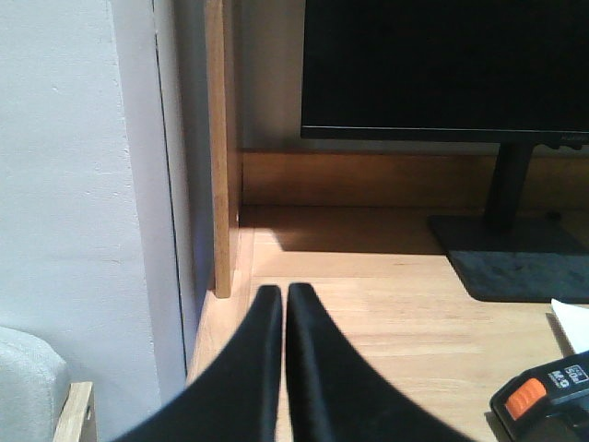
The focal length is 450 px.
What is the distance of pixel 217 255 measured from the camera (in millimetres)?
446

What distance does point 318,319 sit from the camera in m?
0.10

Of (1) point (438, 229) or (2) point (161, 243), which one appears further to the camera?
(1) point (438, 229)

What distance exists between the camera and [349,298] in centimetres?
47.5

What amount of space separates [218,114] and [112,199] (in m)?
0.12

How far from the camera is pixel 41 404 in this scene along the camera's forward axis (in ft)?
1.35

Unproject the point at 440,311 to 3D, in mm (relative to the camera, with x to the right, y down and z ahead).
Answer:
(143, 89, 463)

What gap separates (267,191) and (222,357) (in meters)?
0.58

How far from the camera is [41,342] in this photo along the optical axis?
18.06 inches

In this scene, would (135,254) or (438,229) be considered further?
(438,229)

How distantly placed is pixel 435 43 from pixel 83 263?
1.262ft

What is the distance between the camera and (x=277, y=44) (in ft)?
1.94

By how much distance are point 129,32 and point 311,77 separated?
0.539 ft

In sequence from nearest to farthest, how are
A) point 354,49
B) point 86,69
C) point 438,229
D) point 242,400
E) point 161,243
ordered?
point 242,400 < point 86,69 < point 354,49 < point 161,243 < point 438,229

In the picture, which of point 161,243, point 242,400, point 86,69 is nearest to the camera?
point 242,400

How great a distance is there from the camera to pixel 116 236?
0.42 meters

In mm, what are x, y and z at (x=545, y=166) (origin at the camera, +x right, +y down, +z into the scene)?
(350, -77, 653)

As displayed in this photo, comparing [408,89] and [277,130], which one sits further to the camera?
[277,130]

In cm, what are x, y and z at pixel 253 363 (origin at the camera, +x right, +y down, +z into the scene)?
(-0.7, 2.5, 8.1)

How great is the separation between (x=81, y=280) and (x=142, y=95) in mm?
186

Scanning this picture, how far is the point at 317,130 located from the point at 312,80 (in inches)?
1.91

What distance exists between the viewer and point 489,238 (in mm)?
588

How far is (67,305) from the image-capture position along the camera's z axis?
0.45 metres
